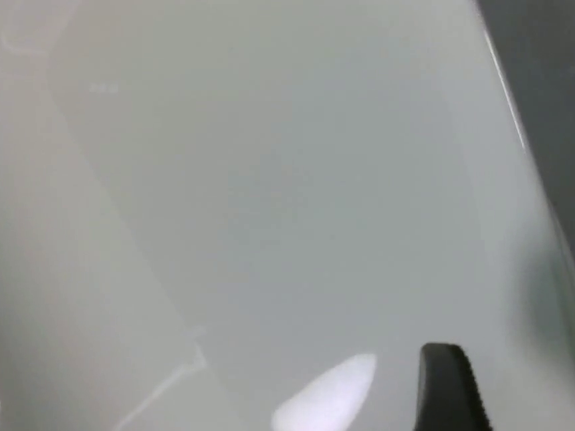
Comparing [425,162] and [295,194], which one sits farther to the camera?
[295,194]

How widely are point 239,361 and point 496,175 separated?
0.10 m

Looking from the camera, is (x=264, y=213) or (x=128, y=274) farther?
(x=128, y=274)

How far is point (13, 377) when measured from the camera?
251 millimetres

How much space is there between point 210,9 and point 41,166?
0.310 ft

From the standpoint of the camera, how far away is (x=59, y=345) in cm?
23.9

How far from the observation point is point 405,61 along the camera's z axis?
160 millimetres

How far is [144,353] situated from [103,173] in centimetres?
6.6

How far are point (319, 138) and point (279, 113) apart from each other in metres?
0.02

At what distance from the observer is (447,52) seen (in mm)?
154

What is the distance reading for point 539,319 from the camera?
140mm

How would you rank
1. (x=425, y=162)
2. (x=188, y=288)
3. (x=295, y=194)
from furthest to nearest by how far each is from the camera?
(x=188, y=288)
(x=295, y=194)
(x=425, y=162)

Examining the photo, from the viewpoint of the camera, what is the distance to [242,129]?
18.9cm

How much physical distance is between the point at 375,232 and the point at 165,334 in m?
0.09

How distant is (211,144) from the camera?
0.20 meters

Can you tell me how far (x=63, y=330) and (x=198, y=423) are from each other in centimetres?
6.8

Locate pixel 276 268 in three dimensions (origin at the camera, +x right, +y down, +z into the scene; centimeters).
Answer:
(-0.3, 1.6, 18.3)

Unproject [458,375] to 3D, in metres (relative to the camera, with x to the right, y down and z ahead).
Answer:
(0.029, 0.027, 0.099)

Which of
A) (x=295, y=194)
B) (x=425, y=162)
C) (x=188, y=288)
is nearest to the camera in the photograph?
(x=425, y=162)

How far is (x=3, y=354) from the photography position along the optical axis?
0.833 feet

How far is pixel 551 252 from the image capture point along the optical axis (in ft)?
0.46

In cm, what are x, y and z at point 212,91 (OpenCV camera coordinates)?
(-2.4, -3.9, 19.4)

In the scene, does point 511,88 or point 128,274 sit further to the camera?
point 128,274
